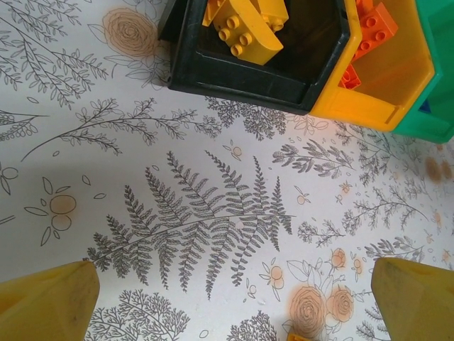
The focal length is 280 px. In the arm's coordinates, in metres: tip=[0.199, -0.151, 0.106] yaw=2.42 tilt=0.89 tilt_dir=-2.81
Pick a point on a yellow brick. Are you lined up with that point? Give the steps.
Yellow brick: pixel (248, 32)
Spot straight below the gripper: (155, 264)
Gap right in the picture ~ 0.051 m
Gap up in the picture ~ 0.169 m
Picture right, in the arm's axes = (cos(yaw), sin(yaw)) = (cos(2.42), sin(2.42)) = (-0.751, 0.661)
Picture up, in the arm's axes = (-sin(yaw), cos(yaw)) = (-0.661, -0.751)
Move = gap right * picture right + gap up * picture up = 0.051 * (-0.751, 0.661) + 0.169 * (-0.661, -0.751) = (-0.150, -0.093) m
New position = tip + move = (0.199, -0.151) + (-0.150, -0.093) = (0.049, -0.244) m
Length of the move = sqrt((-0.150)**2 + (-0.093)**2) = 0.176 m
Lined up (within 0.02 m)? 0.176 >= 0.02, so no
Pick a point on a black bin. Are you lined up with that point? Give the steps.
Black bin: pixel (241, 81)
Spot straight below the gripper: (155, 264)
Gap right in the picture ~ 0.039 m
Gap up in the picture ~ 0.117 m
Picture right, in the arm's axes = (cos(yaw), sin(yaw)) = (cos(2.42), sin(2.42)) = (-0.751, 0.661)
Picture up, in the arm's axes = (-sin(yaw), cos(yaw)) = (-0.661, -0.751)
Move = gap right * picture right + gap up * picture up = 0.039 * (-0.751, 0.661) + 0.117 * (-0.661, -0.751) = (-0.107, -0.062) m
New position = tip + move = (0.199, -0.151) + (-0.107, -0.062) = (0.092, -0.213) m
Length of the move = sqrt((-0.107)**2 + (-0.062)**2) = 0.124 m
Lined up (within 0.02 m)? 0.124 >= 0.02, so no
